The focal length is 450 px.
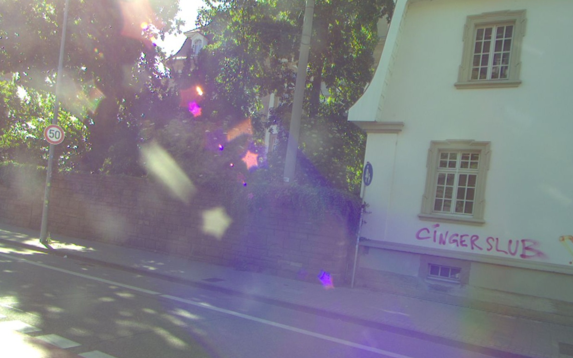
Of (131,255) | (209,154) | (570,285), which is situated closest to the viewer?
(570,285)

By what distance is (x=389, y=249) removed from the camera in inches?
470

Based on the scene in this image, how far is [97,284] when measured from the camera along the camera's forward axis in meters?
8.50

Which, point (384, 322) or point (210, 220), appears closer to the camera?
point (384, 322)

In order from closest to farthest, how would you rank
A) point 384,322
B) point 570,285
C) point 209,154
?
point 384,322, point 570,285, point 209,154

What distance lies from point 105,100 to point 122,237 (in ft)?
25.2

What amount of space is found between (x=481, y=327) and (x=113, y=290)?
278 inches

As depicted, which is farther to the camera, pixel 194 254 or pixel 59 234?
pixel 59 234

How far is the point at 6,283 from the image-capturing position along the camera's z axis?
7436mm

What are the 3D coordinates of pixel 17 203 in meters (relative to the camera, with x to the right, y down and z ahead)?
(-11.30, 0.97, 18.59)

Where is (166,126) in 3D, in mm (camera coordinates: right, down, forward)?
(-4721, -1967, 18020)

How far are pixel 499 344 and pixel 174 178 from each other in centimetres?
1005

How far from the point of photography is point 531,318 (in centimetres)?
1022

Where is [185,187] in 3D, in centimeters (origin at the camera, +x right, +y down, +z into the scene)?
(-324, 28, 1443)

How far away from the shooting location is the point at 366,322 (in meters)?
8.19

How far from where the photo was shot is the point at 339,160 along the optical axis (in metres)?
18.7

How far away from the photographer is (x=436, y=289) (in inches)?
443

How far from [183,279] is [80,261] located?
3.57m

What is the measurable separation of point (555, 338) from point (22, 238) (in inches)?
596

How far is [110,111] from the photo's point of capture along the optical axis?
69.3 ft

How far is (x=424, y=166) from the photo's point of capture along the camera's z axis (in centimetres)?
1197

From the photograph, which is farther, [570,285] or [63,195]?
[63,195]

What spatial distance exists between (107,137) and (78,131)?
3231 mm
